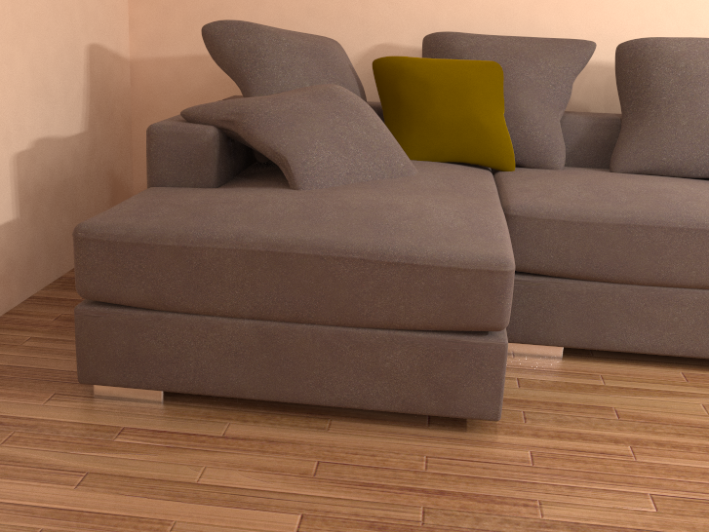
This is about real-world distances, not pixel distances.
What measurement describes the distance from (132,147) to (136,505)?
2.82m

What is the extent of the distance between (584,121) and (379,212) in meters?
1.59

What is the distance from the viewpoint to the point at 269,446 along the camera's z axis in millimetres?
2378

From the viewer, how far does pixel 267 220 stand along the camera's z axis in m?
2.51

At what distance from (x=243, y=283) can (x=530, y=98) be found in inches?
71.3

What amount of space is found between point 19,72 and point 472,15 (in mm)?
2107

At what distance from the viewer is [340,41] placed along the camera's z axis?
14.0ft

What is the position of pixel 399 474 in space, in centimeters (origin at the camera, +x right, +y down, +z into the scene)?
(12, 55, 227)

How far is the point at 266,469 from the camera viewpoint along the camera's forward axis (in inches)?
89.0

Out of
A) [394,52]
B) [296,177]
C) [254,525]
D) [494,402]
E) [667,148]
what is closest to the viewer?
[254,525]

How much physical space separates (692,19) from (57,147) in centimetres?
295

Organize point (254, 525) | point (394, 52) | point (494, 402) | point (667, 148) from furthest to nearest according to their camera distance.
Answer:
1. point (394, 52)
2. point (667, 148)
3. point (494, 402)
4. point (254, 525)

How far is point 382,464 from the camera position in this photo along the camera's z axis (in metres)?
2.32

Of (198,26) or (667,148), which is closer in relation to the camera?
(667,148)

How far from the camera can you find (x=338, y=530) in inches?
79.0

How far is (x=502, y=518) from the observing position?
2089 millimetres

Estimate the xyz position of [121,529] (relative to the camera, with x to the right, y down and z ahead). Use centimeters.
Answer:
(-53, 60, 197)

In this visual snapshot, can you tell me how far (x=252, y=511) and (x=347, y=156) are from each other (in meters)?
1.37

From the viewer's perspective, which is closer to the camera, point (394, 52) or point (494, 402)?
point (494, 402)

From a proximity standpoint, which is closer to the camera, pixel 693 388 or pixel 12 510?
pixel 12 510

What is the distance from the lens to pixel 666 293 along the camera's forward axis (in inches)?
117

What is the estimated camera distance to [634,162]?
11.8ft

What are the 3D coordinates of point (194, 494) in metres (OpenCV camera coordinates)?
(-0.39, 0.56, 2.13)
